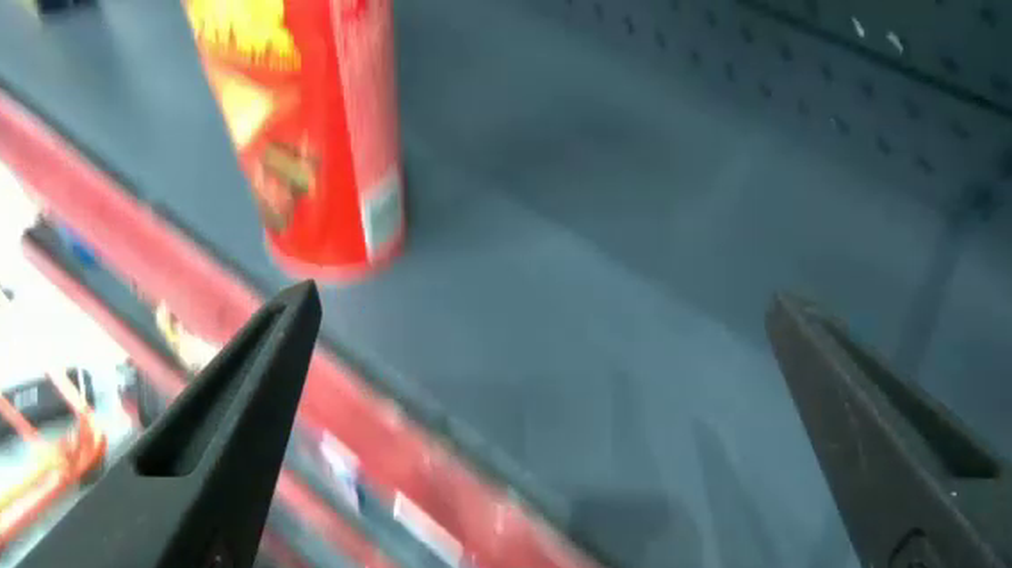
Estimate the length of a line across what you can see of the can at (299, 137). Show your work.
True size ≈ 6.2 cm
Opposite edges: (231, 142), (398, 132)
Size in the image = √((398 - 231)² + (142 - 132)²) = 167 px
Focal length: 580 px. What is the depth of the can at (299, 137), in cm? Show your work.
Distance from the camera = focal length × true size / size in the image = 580 × 6.2 / 167 = 21.5 cm
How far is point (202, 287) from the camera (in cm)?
27.6
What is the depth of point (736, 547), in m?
0.224
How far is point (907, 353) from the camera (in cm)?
28.6
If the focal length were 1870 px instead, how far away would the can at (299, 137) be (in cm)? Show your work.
Distance from the camera = focal length × true size / size in the image = 1870 × 6.2 / 167 = 69.4 cm
